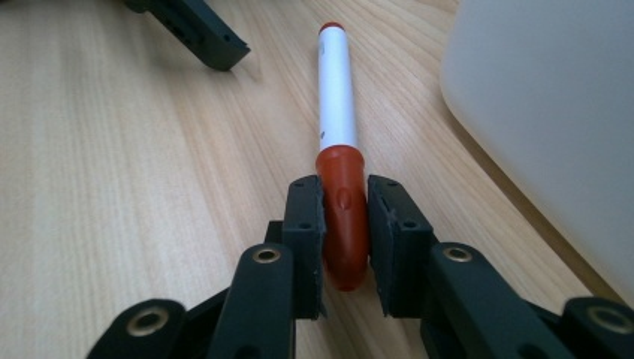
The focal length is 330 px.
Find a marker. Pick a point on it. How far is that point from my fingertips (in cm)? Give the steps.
Where the fingertips would meet: pixel (342, 204), depth: about 11.2 cm
Marker: pixel (338, 112), depth: about 12.2 cm
Ahead = object depth - fingertip depth = 12.2 - 11.2 = 1.0 cm
Right of the fingertips: about 0.0 cm
Down from the fingertips: about -3.4 cm
Distance = sqrt(ahead^2 + right^2 + down^2) = sqrt(1.0^2 + 0.0^2 + (-3.4)^2) = 3.5 cm
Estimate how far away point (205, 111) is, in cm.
15.1
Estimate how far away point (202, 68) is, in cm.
16.7
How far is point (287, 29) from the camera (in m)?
0.186
